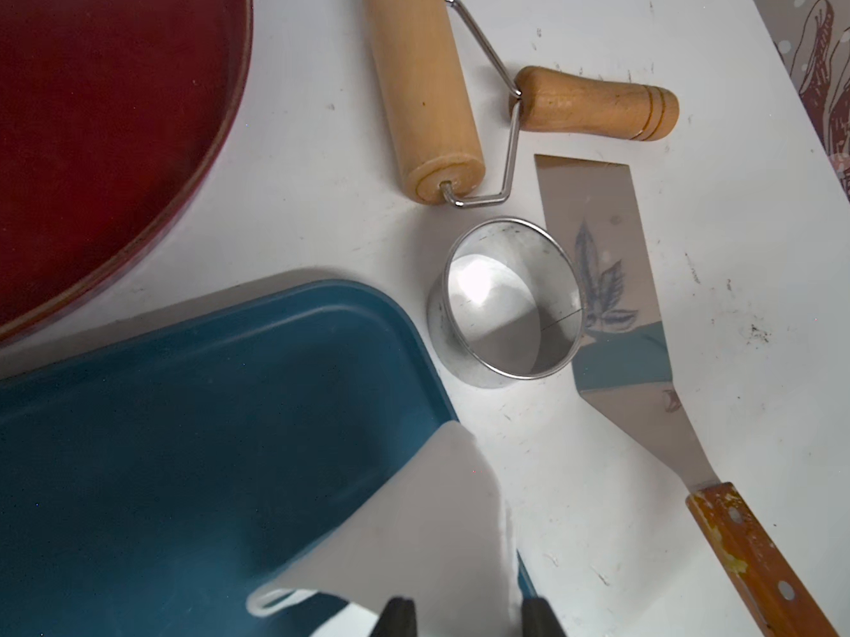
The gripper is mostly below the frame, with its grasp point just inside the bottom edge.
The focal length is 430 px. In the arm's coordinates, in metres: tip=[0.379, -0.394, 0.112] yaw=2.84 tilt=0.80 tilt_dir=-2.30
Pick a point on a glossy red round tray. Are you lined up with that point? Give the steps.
Glossy red round tray: at (53, 109)
Where the gripper would land if lowered straight down: (473, 613)
Error right in the picture ~ -0.133 m
Error up in the picture ~ 0.155 m
Picture right, in the arm's axes = (cos(yaw), sin(yaw)) = (cos(2.84), sin(2.84)) = (-0.955, 0.297)
Picture up, in the arm's axes = (-sin(yaw), cos(yaw)) = (-0.297, -0.955)
Move = error right * picture right + error up * picture up = -0.133 * (-0.955, 0.297) + 0.155 * (-0.297, -0.955) = (0.081, -0.188) m
New position = tip + move = (0.379, -0.394) + (0.081, -0.188) = (0.460, -0.582) m
Length of the move = sqrt(0.081**2 + (-0.188)**2) = 0.205 m
Lined up (within 0.02 m)? 0.205 >= 0.02, so no
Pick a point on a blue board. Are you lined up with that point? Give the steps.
Blue board: at (92, 500)
Where the gripper would land if lowered straight down: (473, 613)
Error right in the picture ~ -0.100 m
Error up in the picture ~ 0.021 m
Picture right, in the arm's axes = (cos(yaw), sin(yaw)) = (cos(2.84), sin(2.84)) = (-0.955, 0.297)
Picture up, in the arm's axes = (-sin(yaw), cos(yaw)) = (-0.297, -0.955)
Move = error right * picture right + error up * picture up = -0.100 * (-0.955, 0.297) + 0.021 * (-0.297, -0.955) = (0.089, -0.050) m
New position = tip + move = (0.379, -0.394) + (0.089, -0.050) = (0.468, -0.444) m
Length of the move = sqrt(0.089**2 + (-0.050)**2) = 0.102 m
Lined up (within 0.02 m)? 0.102 >= 0.02, so no
